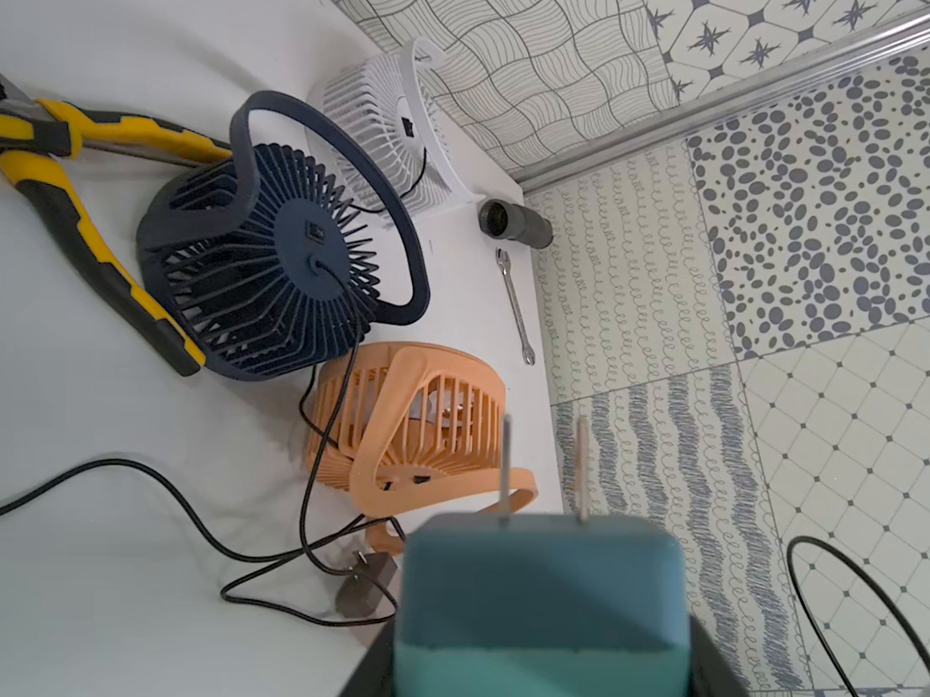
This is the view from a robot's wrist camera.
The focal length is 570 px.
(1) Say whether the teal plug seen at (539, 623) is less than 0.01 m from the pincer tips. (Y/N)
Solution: N
